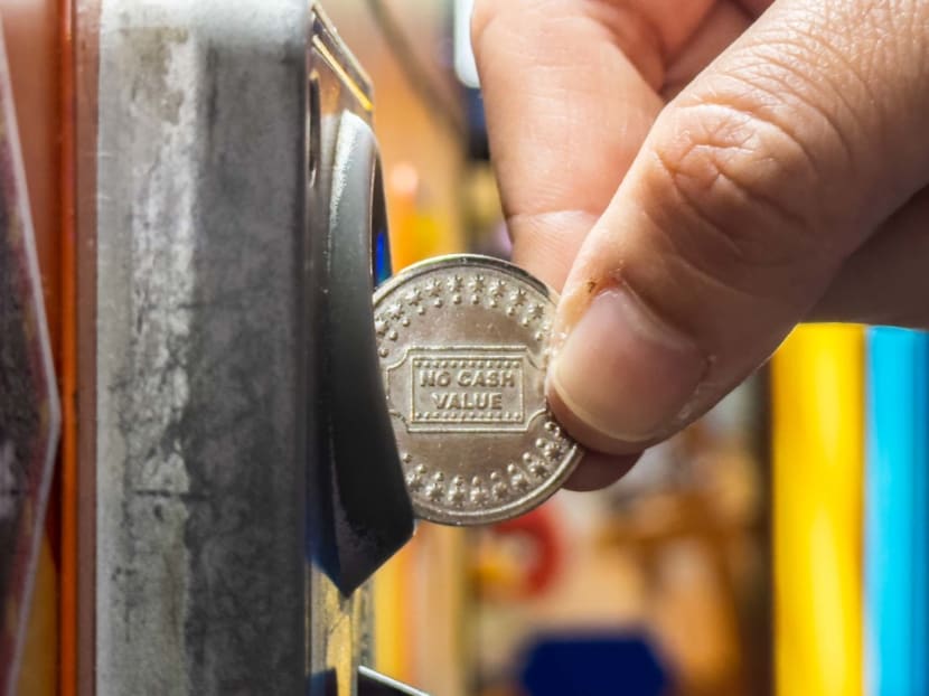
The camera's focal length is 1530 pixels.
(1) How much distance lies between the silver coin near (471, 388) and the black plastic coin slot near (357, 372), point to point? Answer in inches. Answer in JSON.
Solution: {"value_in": 1.1}
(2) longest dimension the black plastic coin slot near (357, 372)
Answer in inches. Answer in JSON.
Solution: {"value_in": 1.5}
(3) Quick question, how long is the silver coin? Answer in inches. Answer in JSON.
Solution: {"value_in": 1.1}
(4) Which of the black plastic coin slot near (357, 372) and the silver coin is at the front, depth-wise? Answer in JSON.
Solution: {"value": "black plastic coin slot"}
